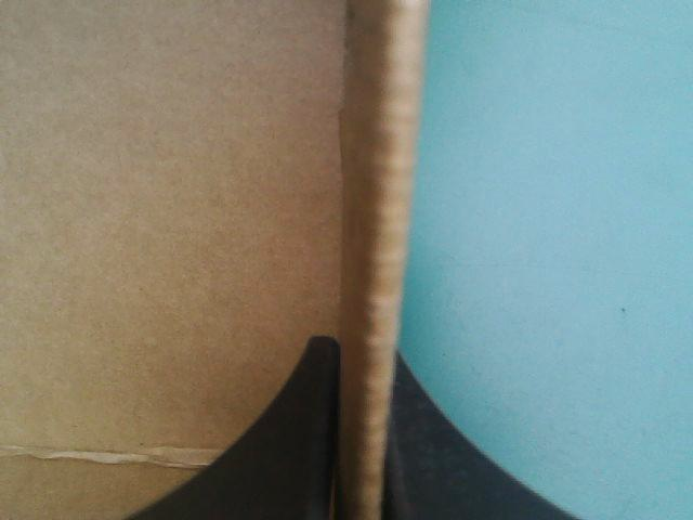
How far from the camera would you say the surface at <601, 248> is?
~287 millimetres.
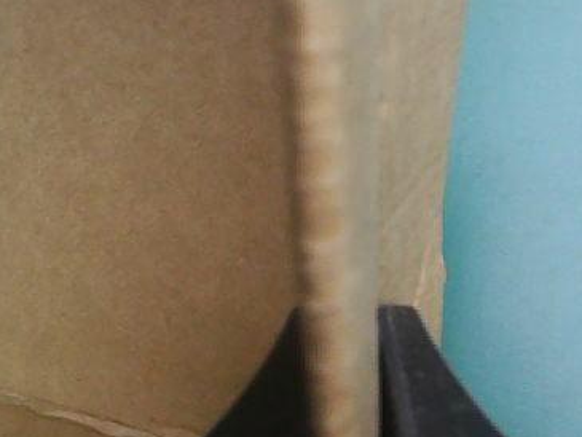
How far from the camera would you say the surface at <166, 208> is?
~182 millimetres.
